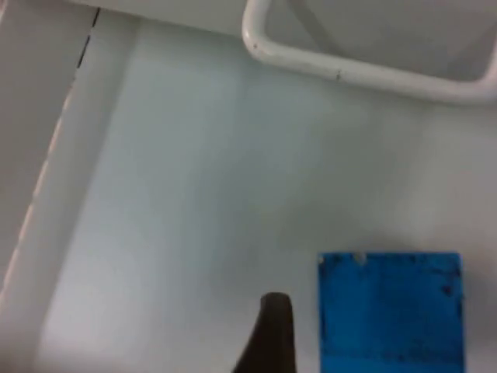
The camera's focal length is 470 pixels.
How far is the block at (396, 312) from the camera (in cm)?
16.1
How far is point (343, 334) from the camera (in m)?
0.17
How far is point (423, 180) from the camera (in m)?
0.24
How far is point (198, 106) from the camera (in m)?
0.26
